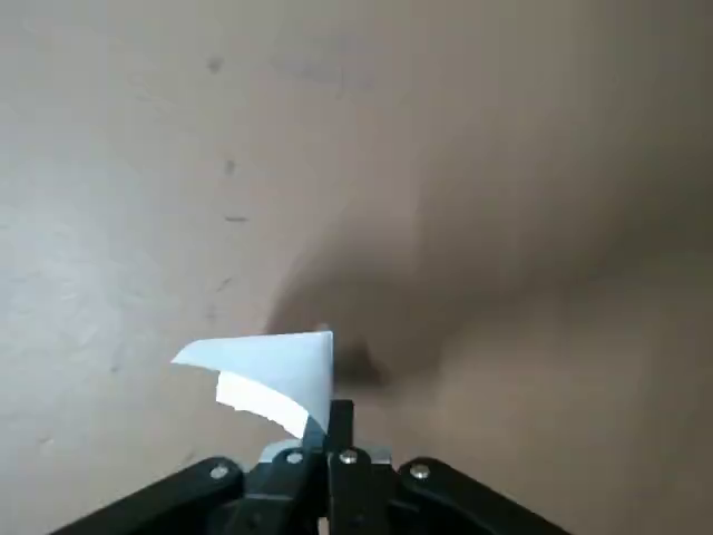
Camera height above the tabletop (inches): 6.1
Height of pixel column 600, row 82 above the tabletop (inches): 0.0
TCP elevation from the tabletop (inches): 0.9
